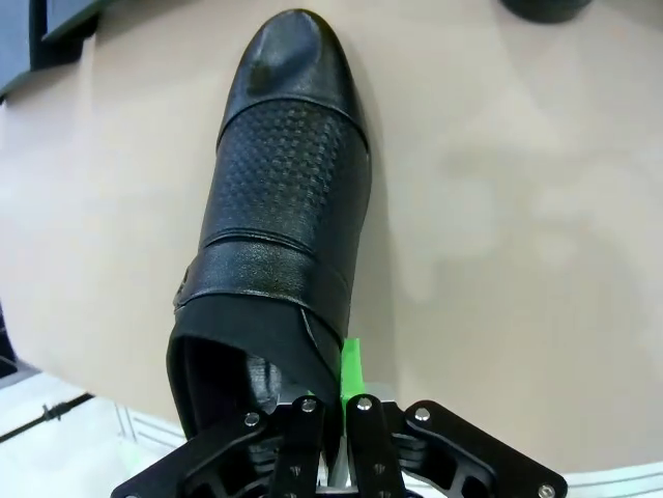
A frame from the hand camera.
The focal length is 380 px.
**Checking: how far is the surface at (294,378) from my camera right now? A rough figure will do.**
I'd estimate 106 millimetres.

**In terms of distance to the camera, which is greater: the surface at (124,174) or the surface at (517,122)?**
Looks like the surface at (124,174).

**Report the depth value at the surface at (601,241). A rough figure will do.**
171 millimetres.

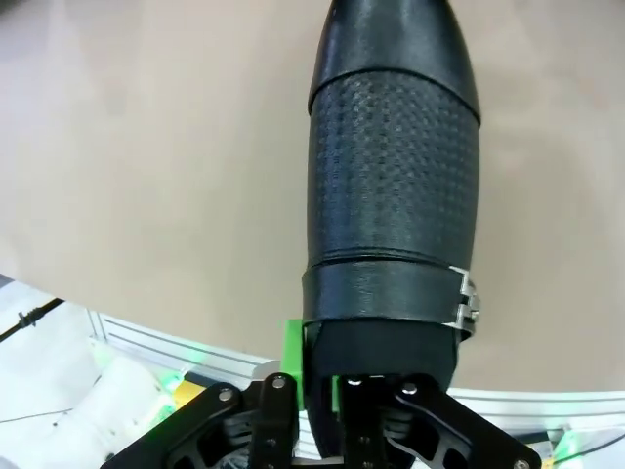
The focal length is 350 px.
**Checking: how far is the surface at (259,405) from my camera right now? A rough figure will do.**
I'd estimate 95 millimetres.

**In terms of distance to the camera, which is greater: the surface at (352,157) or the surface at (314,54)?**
Looks like the surface at (314,54).

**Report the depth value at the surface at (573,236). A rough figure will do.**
174 millimetres.

